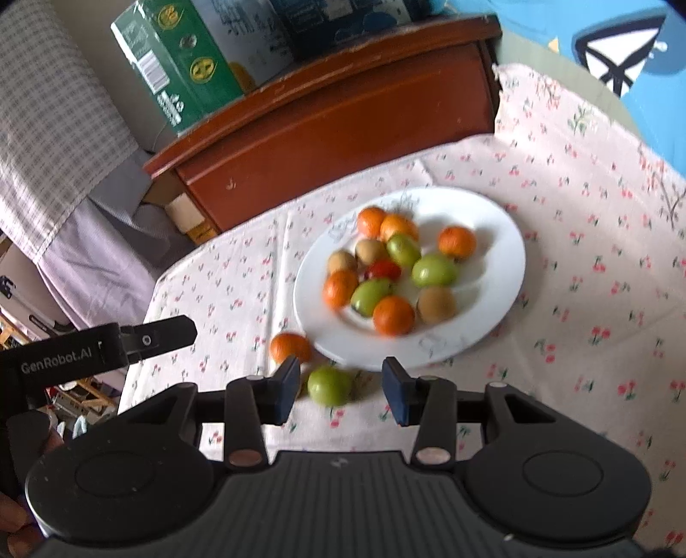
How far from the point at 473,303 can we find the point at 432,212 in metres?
0.121

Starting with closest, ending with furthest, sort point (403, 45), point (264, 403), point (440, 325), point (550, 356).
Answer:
point (264, 403), point (550, 356), point (440, 325), point (403, 45)

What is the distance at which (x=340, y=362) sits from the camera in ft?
0.734

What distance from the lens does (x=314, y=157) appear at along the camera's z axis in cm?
38.5

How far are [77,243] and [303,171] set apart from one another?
1.584 ft

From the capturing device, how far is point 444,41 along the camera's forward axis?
0.261m

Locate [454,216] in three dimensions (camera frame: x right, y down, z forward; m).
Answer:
(0.109, -0.068, 0.283)

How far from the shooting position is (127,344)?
0.121 m

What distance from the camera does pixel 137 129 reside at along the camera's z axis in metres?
0.613

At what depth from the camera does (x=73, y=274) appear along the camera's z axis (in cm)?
49.5

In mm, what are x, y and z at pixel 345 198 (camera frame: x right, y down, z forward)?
(8, -112, 387)

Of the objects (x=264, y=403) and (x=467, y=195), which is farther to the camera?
(x=467, y=195)

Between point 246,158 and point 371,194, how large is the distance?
16.8cm

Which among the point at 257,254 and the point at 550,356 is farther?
the point at 257,254

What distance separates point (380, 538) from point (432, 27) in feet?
1.311

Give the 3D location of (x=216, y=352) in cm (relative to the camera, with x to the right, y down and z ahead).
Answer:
(-12.6, 6.5, 30.8)

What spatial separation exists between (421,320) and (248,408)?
0.558 feet

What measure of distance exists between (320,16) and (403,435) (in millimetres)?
626

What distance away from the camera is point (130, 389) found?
325mm

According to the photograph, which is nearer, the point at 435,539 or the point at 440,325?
the point at 435,539

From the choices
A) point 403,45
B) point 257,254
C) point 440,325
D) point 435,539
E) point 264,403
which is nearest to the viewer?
point 435,539

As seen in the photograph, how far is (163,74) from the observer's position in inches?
10.73

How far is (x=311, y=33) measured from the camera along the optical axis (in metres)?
0.447
